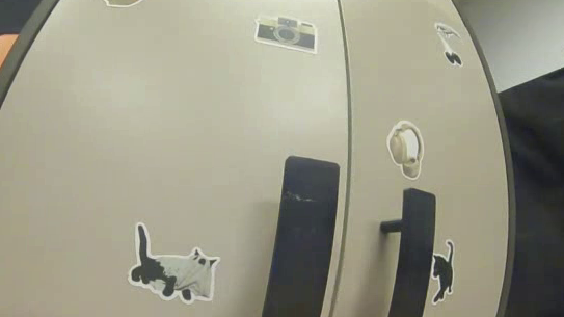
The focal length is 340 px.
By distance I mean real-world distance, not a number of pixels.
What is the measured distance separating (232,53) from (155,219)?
149 millimetres

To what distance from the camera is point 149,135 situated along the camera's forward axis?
193 millimetres

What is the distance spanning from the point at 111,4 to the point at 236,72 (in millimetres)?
131

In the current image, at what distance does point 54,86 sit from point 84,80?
0.074 ft

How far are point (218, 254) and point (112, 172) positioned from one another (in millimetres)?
84

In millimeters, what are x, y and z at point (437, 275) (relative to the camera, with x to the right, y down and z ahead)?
(130, 98, 229)

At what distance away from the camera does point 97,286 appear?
0.15 m

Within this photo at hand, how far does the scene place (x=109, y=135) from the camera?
185 millimetres

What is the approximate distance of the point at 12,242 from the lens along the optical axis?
14.1 centimetres

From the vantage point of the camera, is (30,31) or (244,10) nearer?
(30,31)

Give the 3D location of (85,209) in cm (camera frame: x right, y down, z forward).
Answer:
(-11.2, 3.3, 16.5)

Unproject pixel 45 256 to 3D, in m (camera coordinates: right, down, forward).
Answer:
(-0.132, 0.064, 0.146)

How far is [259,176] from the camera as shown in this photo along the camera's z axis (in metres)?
0.21

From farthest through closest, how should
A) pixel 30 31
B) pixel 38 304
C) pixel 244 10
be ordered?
pixel 244 10, pixel 30 31, pixel 38 304

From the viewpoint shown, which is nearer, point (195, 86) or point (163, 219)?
point (163, 219)

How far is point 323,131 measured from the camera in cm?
23.4

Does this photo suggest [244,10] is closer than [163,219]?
No

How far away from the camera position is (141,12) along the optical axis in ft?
0.76

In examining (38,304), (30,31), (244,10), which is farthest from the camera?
(244,10)

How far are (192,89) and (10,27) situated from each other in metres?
0.83

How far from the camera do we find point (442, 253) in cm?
23.7

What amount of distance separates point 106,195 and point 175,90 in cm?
9.2

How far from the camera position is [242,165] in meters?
0.20
